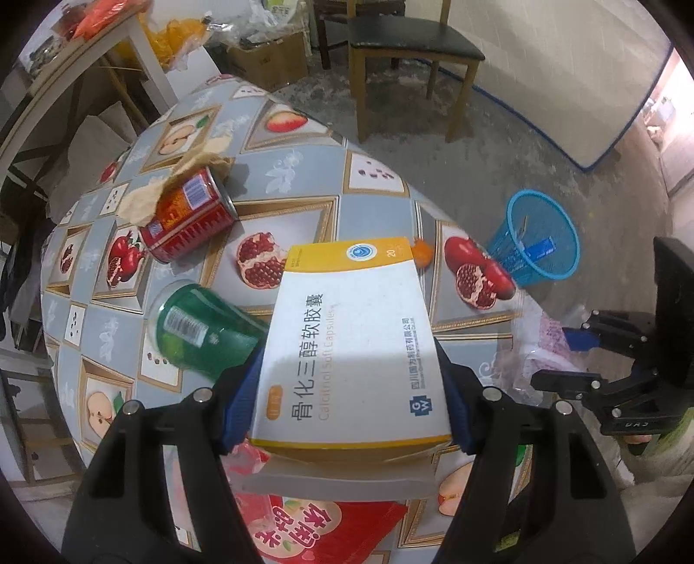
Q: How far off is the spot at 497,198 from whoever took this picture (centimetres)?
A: That's 80.3 centimeters.
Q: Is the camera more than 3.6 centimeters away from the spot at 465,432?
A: Yes.
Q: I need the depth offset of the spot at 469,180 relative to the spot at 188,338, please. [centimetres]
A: The spot at 469,180 is farther by 68.3 centimeters.
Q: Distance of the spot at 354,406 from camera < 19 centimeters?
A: Yes.
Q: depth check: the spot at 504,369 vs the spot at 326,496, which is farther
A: The spot at 504,369 is further away.
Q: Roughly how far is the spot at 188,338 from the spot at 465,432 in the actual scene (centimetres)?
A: Estimated: 16.0 centimeters.
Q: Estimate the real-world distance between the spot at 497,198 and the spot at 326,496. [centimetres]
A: ~97.2 centimeters
